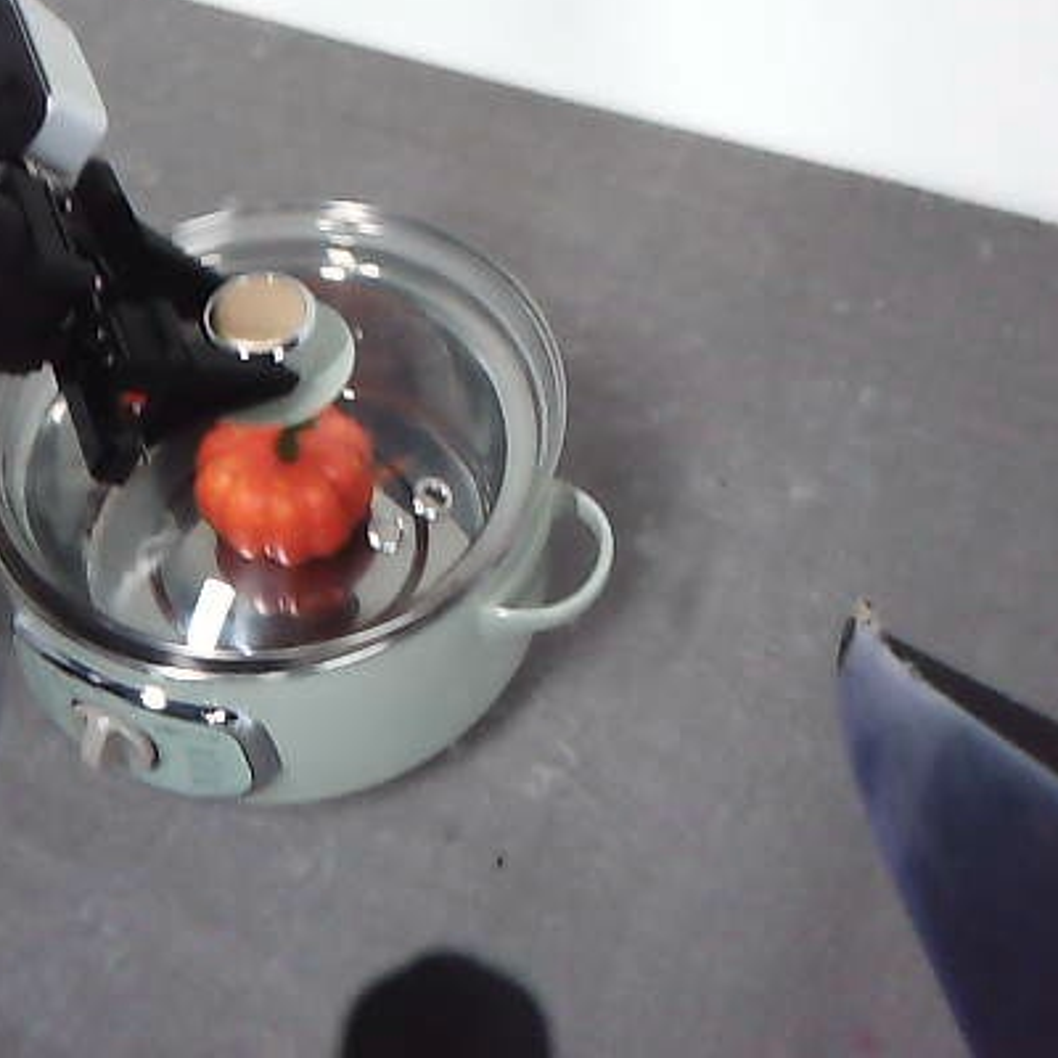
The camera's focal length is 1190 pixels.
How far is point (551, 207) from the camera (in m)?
0.791
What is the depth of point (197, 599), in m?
0.560
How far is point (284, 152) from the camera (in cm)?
82.9
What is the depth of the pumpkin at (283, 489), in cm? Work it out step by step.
Real span ≈ 8.1 cm
Edges: (197, 501), (375, 478)
Span in pixels = √((375 - 197)² + (501 - 478)²) = 179 px
Depth = focal length × real span / span in pixels = 1190 × 8.1 / 179 = 53.8 cm
